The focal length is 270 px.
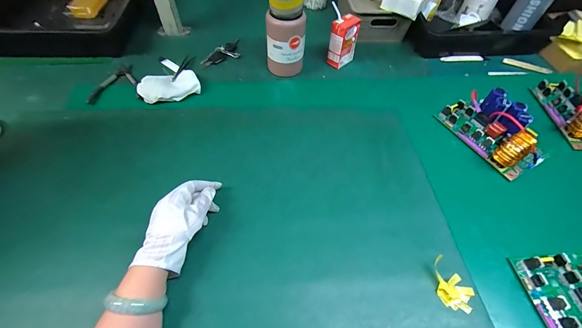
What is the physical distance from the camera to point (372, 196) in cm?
49.1

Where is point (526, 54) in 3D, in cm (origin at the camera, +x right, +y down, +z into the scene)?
(65.1, -30.2, 74.8)

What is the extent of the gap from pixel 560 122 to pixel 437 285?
1.620 ft

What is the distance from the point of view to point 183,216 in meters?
0.373

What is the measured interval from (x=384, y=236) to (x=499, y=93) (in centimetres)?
40.9

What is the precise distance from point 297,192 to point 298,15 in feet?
1.231

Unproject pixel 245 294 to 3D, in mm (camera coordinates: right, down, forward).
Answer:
(-66, 187, 390)

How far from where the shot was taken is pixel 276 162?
0.525 m

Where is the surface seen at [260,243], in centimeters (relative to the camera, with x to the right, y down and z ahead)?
(-4.9, 12.7, 43.3)

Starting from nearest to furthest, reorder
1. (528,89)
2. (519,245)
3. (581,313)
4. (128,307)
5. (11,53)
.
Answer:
(128,307) → (581,313) → (519,245) → (11,53) → (528,89)

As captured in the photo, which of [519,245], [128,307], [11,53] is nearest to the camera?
[128,307]

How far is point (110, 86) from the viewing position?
0.614 metres

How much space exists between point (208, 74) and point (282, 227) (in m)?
0.426

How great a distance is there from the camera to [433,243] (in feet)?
1.419

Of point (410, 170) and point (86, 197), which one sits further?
point (410, 170)

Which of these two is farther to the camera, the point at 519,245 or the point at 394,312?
the point at 519,245

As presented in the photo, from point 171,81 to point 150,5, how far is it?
0.289 m

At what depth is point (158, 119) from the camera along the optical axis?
1.857 ft

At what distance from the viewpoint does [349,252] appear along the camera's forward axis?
42.6cm

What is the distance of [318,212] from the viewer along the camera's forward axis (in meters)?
0.474

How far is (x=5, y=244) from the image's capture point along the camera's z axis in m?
0.401

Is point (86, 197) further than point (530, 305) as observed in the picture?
Yes

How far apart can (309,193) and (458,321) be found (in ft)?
0.929
